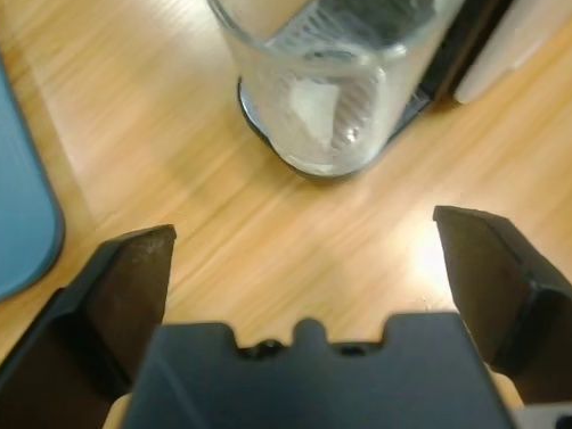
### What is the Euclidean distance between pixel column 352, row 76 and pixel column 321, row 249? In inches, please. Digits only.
4.2

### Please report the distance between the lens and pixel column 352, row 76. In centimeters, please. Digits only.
9.3

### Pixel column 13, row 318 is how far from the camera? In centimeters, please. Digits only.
18.7

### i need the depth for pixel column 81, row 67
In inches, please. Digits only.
8.7

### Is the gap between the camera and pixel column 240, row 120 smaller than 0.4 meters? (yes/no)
Yes.

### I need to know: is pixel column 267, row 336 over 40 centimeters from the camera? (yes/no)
No.

